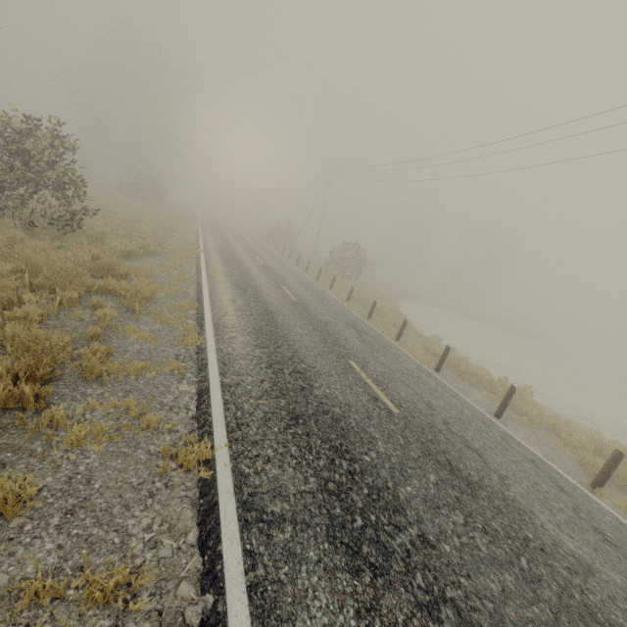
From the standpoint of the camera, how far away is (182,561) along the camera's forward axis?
2.79 m

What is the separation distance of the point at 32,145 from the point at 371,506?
13676mm

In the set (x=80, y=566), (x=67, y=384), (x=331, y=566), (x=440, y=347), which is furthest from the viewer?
(x=440, y=347)

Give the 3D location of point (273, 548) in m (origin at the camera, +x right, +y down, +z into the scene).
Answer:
(-0.38, 2.26, 3.03)

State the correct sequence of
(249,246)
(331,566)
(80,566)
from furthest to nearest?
1. (249,246)
2. (331,566)
3. (80,566)

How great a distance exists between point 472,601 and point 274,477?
7.68 ft

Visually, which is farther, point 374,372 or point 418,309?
point 418,309

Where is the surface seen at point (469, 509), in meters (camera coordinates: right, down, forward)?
(2.18, 2.74, 4.37)

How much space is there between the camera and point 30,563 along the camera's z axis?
2.45 meters

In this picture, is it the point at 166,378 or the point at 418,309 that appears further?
the point at 418,309

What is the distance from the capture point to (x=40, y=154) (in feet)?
32.2

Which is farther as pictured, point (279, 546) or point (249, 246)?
point (249, 246)

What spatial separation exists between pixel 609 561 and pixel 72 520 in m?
6.71

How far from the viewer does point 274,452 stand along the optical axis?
167 inches

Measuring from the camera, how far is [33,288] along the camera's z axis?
22.4ft

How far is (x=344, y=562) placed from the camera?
3.09 metres

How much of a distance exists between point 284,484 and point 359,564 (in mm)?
1128

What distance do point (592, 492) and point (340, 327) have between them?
24.8 ft

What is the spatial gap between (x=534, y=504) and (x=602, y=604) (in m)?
1.50

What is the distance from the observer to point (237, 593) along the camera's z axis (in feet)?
8.51

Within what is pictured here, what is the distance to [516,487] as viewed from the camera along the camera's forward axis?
5.36m

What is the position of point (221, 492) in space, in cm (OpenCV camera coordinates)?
(-101, 196, 344)
